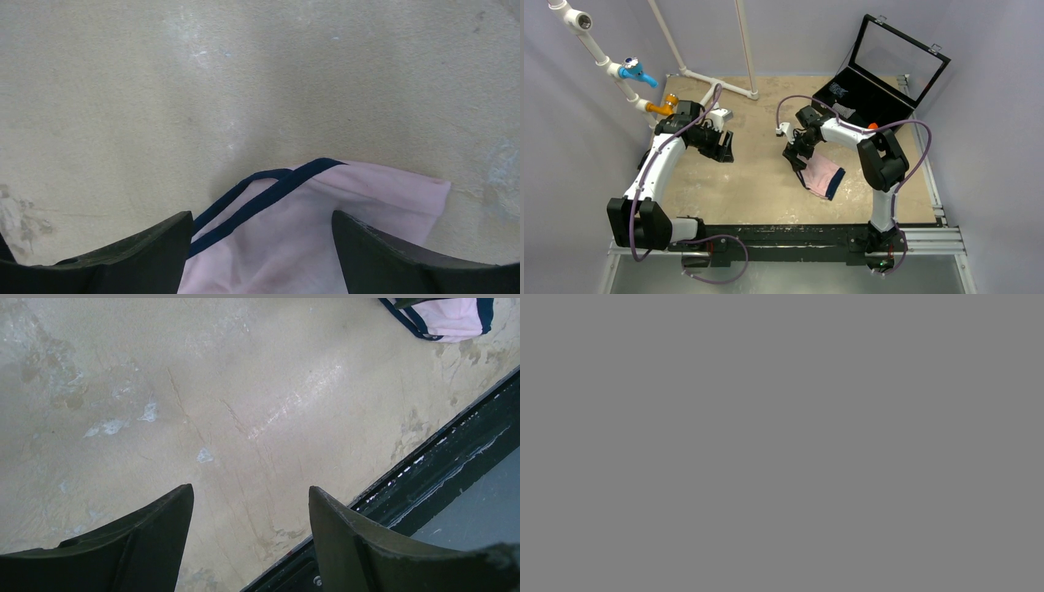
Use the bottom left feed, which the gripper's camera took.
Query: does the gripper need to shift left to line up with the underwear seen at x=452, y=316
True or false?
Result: False.
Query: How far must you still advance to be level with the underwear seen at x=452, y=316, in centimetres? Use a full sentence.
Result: Depth-wise, along the approach, the underwear seen at x=452, y=316 lies in front of the fingers by 26.2 cm.
